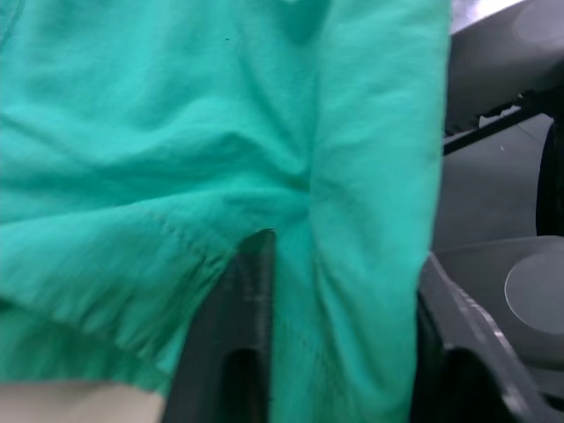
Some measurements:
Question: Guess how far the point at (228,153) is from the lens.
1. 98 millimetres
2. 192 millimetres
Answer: 1

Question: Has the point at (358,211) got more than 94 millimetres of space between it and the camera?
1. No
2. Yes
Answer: 1

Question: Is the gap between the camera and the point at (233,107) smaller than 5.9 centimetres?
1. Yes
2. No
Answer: 2

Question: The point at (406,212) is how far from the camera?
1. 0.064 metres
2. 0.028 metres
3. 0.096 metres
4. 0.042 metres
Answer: 1

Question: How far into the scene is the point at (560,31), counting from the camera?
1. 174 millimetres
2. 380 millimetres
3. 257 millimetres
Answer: 3

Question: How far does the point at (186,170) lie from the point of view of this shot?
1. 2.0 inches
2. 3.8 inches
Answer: 2

